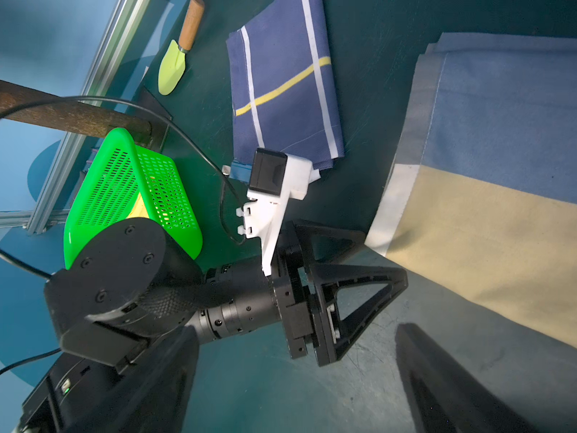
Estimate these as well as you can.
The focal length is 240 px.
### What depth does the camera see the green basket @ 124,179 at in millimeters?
approximately 492 millimeters

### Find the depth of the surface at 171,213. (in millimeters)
approximately 378 millimeters

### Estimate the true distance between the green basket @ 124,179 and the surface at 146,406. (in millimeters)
approximately 533 millimeters

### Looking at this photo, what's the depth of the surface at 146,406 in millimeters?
approximately 65 millimeters

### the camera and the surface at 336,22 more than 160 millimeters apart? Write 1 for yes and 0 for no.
1

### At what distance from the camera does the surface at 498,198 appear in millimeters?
approximately 195 millimeters

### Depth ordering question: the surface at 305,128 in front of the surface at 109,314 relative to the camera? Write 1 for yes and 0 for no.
0

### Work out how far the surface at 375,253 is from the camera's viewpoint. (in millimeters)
approximately 265 millimeters

